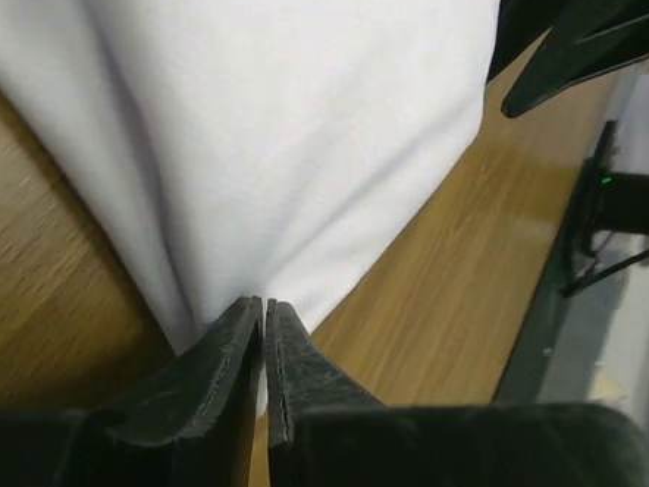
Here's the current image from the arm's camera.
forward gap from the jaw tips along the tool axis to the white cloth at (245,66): 3 centimetres
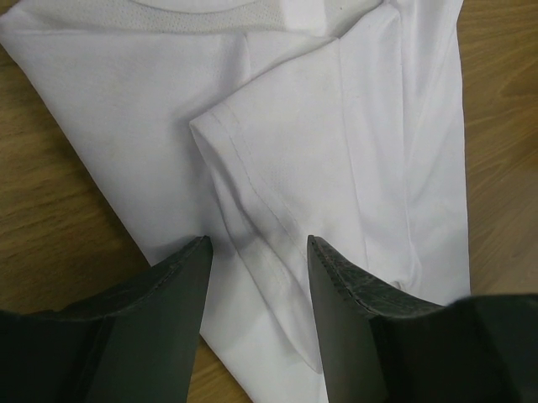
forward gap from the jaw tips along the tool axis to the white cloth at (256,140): 3 centimetres
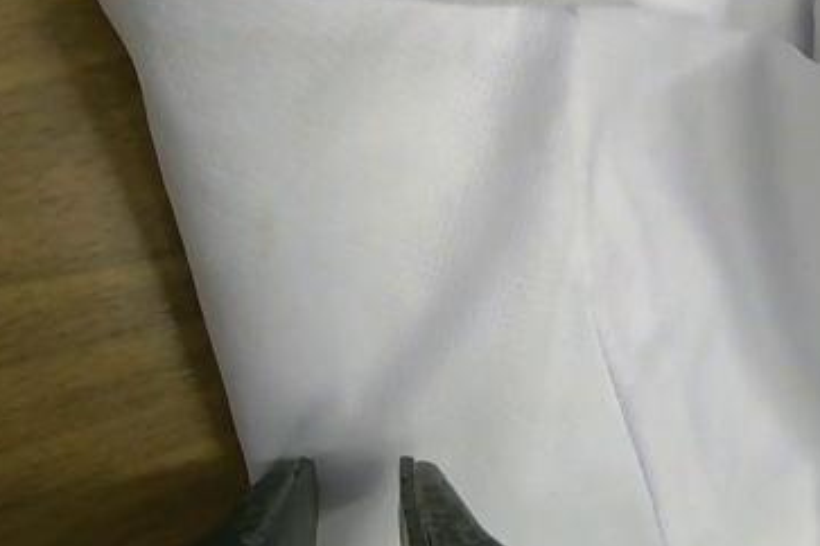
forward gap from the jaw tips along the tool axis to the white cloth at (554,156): 5 centimetres
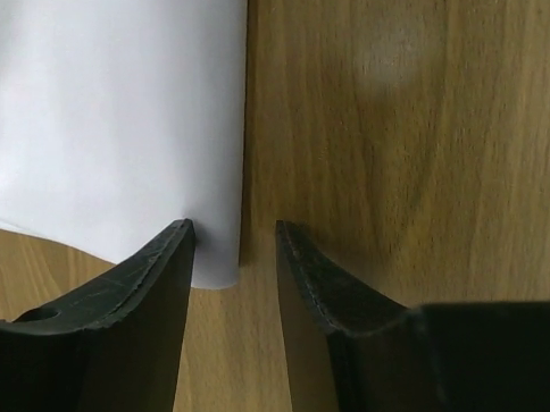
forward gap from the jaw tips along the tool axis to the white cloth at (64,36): 6 centimetres
